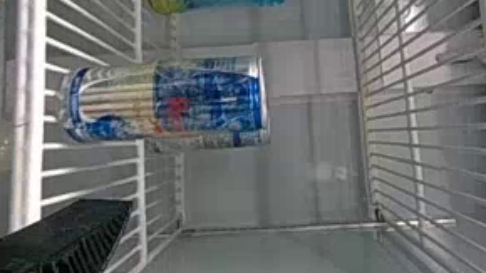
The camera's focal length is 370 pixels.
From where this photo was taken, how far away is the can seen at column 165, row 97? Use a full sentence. The camera sees the can seen at column 165, row 97 at a depth of 22.7 cm.
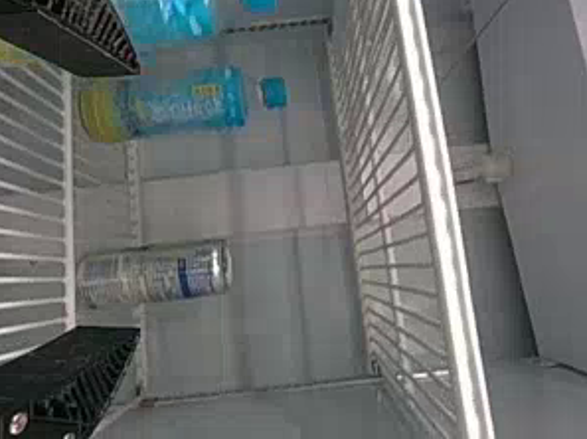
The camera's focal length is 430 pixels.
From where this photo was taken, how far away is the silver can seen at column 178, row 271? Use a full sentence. The camera sees the silver can seen at column 178, row 271 at a depth of 37.6 cm.
